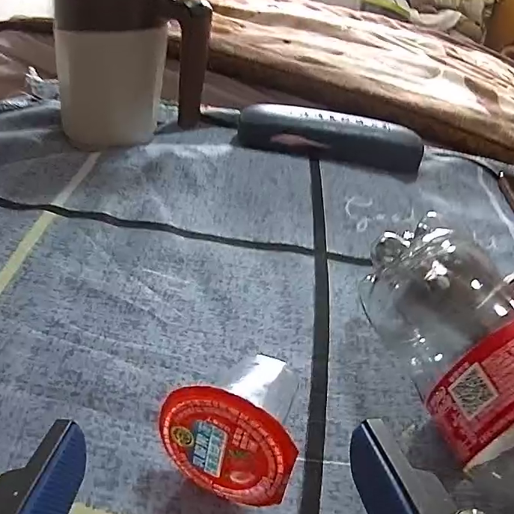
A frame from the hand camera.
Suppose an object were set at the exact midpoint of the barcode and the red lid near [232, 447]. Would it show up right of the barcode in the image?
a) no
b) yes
a)
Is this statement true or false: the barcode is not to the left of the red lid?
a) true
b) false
a)
